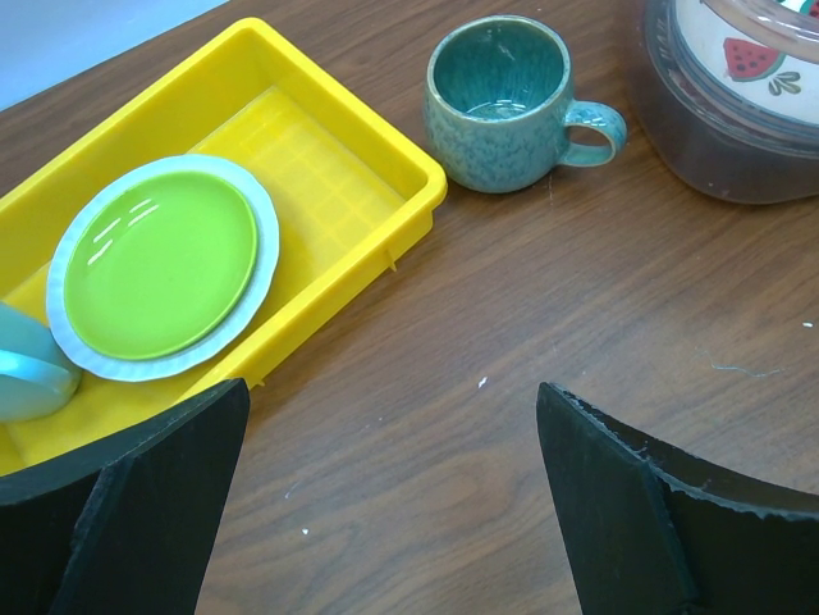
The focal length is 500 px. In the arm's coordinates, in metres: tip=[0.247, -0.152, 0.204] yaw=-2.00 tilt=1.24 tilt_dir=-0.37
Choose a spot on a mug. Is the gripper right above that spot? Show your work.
Mug: pixel (502, 108)
Where the gripper would land: (450, 460)
Error right in the picture: about 0.052 m
Error up in the picture: about 0.269 m
Picture right, in the arm's axes = (cos(yaw), sin(yaw)) = (cos(-2.00), sin(-2.00)) = (-0.416, -0.909)
Picture up, in the arm's axes = (-sin(yaw), cos(yaw)) = (0.909, -0.416)
Move = error right * picture right + error up * picture up = 0.052 * (-0.416, -0.909) + 0.269 * (0.909, -0.416) = (0.223, -0.159) m
Target = tip + move = (0.247, -0.152) + (0.223, -0.159) = (0.470, -0.311) m
Distance to move = sqrt(0.223^2 + (-0.159)^2) = 0.274 m
Lined up (within 0.02 m)? 0.274 >= 0.02, so no
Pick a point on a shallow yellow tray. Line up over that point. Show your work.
Shallow yellow tray: pixel (353, 191)
Where the gripper would land: (450, 460)
Error right in the picture: about -0.071 m
Error up in the picture: about 0.208 m
Picture right, in the arm's axes = (cos(yaw), sin(yaw)) = (cos(-2.00), sin(-2.00)) = (-0.416, -0.909)
Picture up, in the arm's axes = (-sin(yaw), cos(yaw)) = (0.909, -0.416)
Move = error right * picture right + error up * picture up = -0.071 * (-0.416, -0.909) + 0.208 * (0.909, -0.416) = (0.219, -0.022) m
Target = tip + move = (0.247, -0.152) + (0.219, -0.022) = (0.466, -0.174) m
Distance to move = sqrt(0.219^2 + (-0.022)^2) = 0.220 m
Lined up before the move (within 0.02 m)? 0.220 >= 0.02, so no
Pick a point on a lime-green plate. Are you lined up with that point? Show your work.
Lime-green plate: pixel (160, 265)
Where the gripper would land: (450, 460)
Error right in the picture: about -0.207 m
Error up in the picture: about 0.138 m
Picture right, in the arm's axes = (cos(yaw), sin(yaw)) = (cos(-2.00), sin(-2.00)) = (-0.416, -0.909)
Picture up, in the arm's axes = (-sin(yaw), cos(yaw)) = (0.909, -0.416)
Move = error right * picture right + error up * picture up = -0.207 * (-0.416, -0.909) + 0.138 * (0.909, -0.416) = (0.212, 0.131) m
Target = tip + move = (0.247, -0.152) + (0.212, 0.131) = (0.459, -0.021) m
Distance to move = sqrt(0.212^2 + 0.131^2) = 0.249 m
Lined up (within 0.02 m)? 0.249 >= 0.02, so no
